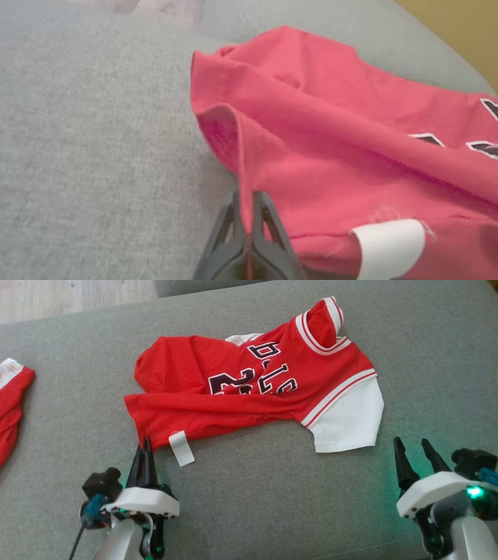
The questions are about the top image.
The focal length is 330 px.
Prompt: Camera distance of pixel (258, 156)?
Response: About 13.0 centimeters.

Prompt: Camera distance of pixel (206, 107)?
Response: About 14.8 centimeters.

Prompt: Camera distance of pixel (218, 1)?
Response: About 72.5 centimeters.

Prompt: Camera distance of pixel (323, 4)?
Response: About 60.3 centimeters.

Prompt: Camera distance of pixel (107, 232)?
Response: About 11.1 centimeters.

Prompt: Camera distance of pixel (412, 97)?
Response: About 23.3 centimeters.

